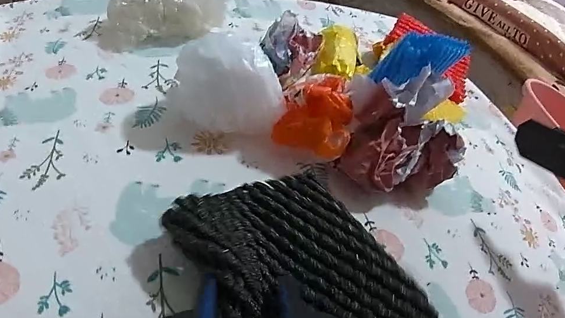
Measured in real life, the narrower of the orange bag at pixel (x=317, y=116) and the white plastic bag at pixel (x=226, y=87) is the orange bag.
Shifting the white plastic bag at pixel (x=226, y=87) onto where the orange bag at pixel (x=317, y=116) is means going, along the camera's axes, 1.9 in to the right, 0.5 in down and 0.2 in forward.
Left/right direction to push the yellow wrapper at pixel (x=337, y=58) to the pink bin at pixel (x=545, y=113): right.
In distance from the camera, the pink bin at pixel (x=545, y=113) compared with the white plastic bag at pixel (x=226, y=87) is farther.
